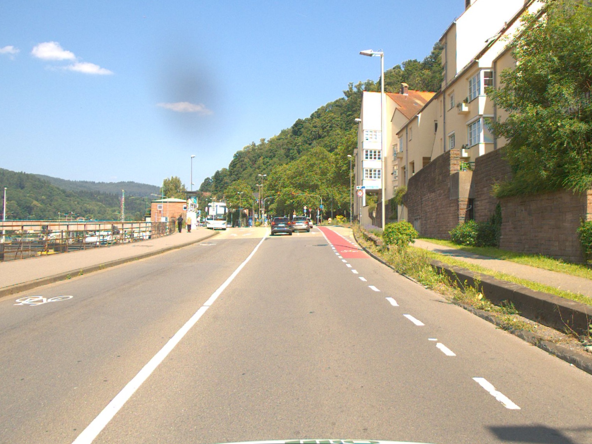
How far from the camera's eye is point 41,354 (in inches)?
268

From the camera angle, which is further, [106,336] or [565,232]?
[565,232]

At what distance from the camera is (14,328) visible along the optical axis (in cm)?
857

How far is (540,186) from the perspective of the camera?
18.1m

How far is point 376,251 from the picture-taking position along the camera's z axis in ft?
81.1

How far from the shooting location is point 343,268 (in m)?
18.4

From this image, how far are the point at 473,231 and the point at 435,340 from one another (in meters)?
16.6

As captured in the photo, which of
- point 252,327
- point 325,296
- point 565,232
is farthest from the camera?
point 565,232

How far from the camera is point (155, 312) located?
995 cm

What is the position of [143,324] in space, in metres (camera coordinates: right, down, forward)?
(-2.20, 1.42, 8.67)

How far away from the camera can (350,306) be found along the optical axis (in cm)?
1062

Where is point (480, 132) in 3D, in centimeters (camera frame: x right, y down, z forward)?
(1093, -508, 3535)

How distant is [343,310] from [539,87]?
33.4 ft

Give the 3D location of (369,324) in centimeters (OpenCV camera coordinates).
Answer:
(109, 146, 888)

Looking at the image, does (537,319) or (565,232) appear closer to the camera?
(537,319)

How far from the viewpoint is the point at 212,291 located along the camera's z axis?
12716 millimetres

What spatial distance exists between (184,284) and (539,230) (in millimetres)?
11265

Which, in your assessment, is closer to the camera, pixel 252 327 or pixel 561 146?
pixel 252 327

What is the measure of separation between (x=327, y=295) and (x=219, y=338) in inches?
176

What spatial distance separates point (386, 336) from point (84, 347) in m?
3.85

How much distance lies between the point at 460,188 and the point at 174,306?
1983 centimetres

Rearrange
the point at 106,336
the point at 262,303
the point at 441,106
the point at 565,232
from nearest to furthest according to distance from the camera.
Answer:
the point at 106,336, the point at 262,303, the point at 565,232, the point at 441,106

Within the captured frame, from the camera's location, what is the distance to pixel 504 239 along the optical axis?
21.7 metres
